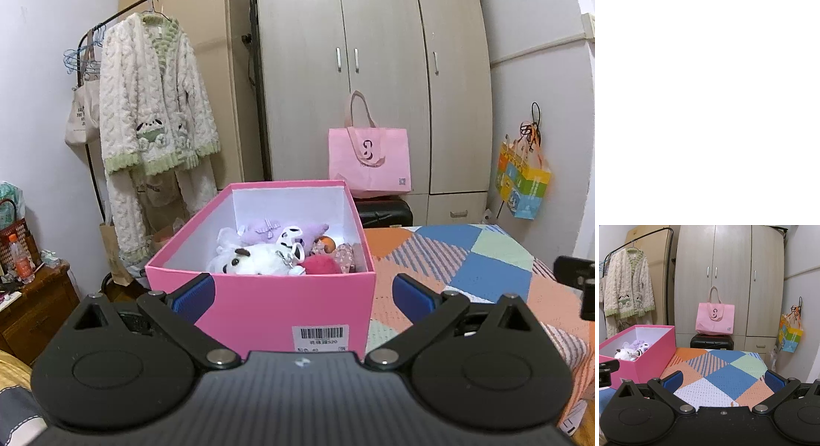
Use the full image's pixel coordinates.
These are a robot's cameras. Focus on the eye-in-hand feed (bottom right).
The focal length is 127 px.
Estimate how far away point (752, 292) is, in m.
1.10
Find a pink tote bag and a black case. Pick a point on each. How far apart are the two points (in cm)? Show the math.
Pink tote bag: pixel (715, 320), depth ≈ 105.4 cm
Black case: pixel (711, 342), depth ≈ 102.4 cm
Gap in the image plane ≈ 18.7 cm
Depth gap = 105.4 - 102.4 = 3.0 cm
Total distance = √(gap in the image plane² + depth gap²) = √(18.7² + 3.0²) = 18.9 cm
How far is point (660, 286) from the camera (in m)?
1.13
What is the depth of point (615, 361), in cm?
14.9
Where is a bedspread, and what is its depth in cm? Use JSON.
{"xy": [725, 374], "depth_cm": 39.1}
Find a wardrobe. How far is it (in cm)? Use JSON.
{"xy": [728, 276], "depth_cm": 103.4}
